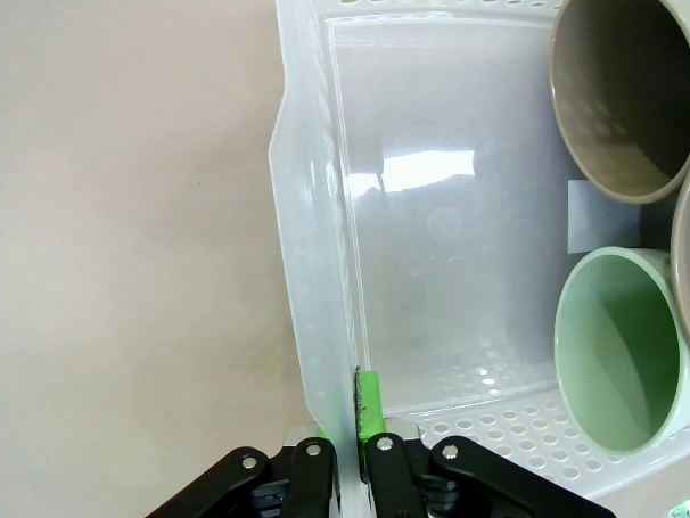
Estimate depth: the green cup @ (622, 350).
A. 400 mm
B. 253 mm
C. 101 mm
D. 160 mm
D
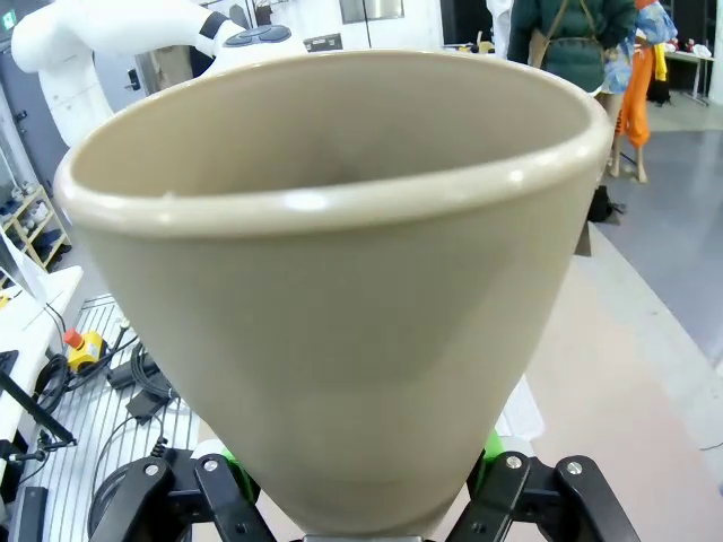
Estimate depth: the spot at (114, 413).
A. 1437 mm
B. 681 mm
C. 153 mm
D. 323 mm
B
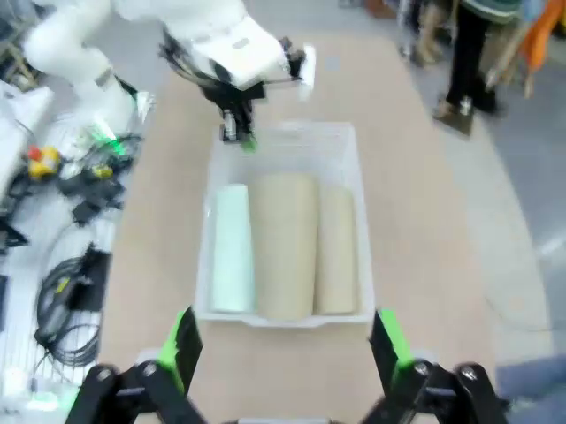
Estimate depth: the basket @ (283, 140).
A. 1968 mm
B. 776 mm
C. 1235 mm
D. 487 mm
D
